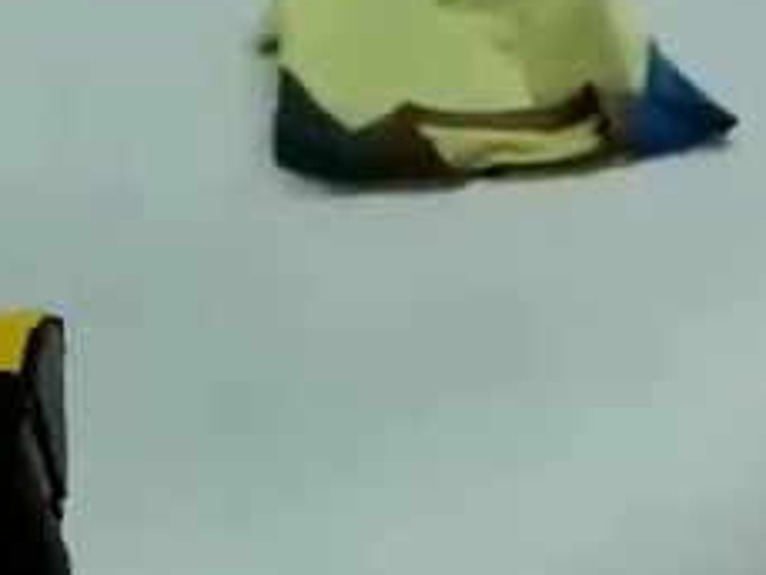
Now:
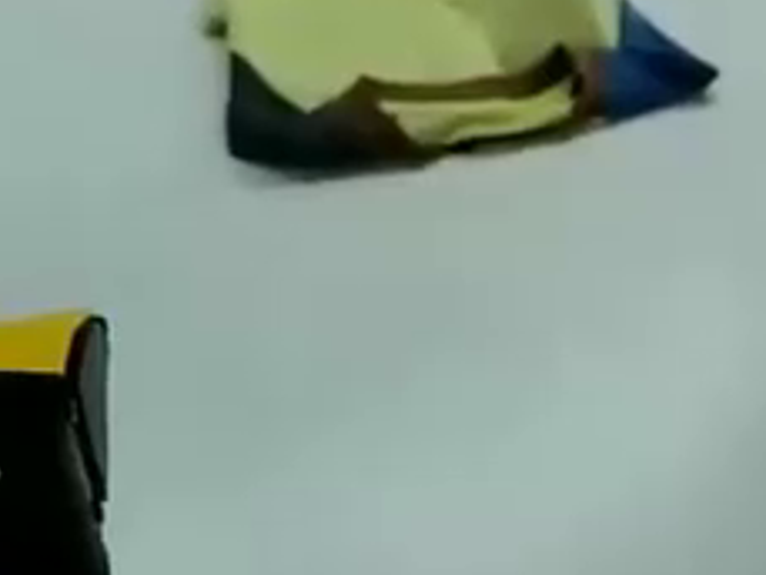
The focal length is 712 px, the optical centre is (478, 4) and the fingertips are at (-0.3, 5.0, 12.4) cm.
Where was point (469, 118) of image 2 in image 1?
[502, 146]
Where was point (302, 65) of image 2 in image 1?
[349, 86]
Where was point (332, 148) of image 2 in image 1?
[373, 165]
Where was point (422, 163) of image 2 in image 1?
[455, 185]
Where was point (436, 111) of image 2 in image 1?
[471, 138]
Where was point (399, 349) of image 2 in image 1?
[422, 350]
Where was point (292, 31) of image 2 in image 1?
[342, 55]
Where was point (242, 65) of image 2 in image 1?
[291, 81]
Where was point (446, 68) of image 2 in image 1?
[483, 99]
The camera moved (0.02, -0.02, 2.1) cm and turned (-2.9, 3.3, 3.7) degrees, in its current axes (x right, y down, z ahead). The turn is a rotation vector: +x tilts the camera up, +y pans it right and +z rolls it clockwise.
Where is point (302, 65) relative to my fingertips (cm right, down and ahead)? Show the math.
Same point in image 1: (349, 86)
Lens distortion: small
Without the rotation = (349, 86) rotated by (2.9, -3.3, -3.7) degrees = (311, 60)
Parallax in x = 311 − 302 = 9 px, too small to triangulate
Estimated depth ≈ 35.1 cm
Right of the camera = (x − centre x) × depth / focal length = (302 − 478) × 35.1 / 712 = -8.7 cm
Down from the camera = (y − centre y) × depth / focal length = (65 − 4) × 35.1 / 712 = 3.0 cm
From the fingertips = (right, down, depth) − fingertips = (-8.7, 3.0, 35.1) − (-0.3, 5.0, 12.4) = (-8.4, -2.0, 22.7) cm
Between the fingers? no
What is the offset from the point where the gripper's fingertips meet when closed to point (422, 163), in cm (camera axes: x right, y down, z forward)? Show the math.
Same point in image 1: (455, 185)
Lens distortion: too large to triangulate
Estimated depth ≈ 32.1 cm
Right of the camera ≈ -2.6 cm
Down from the camera ≈ 7.3 cm
From the fingertips = (right, down, depth) − fingertips = (-2.6, 7.3, 32.1) − (-0.3, 5.0, 12.4) = (-2.3, 2.3, 19.7) cm
Between the fingers? no
